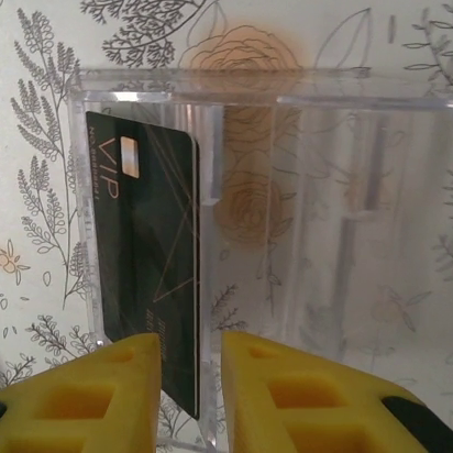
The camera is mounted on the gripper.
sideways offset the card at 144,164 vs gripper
Close to 12mm to the left.

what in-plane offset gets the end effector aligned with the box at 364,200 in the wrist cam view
Move 61mm to the right and 5mm up.

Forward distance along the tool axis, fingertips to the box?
About 62mm.

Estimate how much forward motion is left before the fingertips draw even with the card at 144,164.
About 39mm along the axis.

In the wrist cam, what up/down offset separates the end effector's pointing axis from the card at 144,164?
I'd say 28mm up.

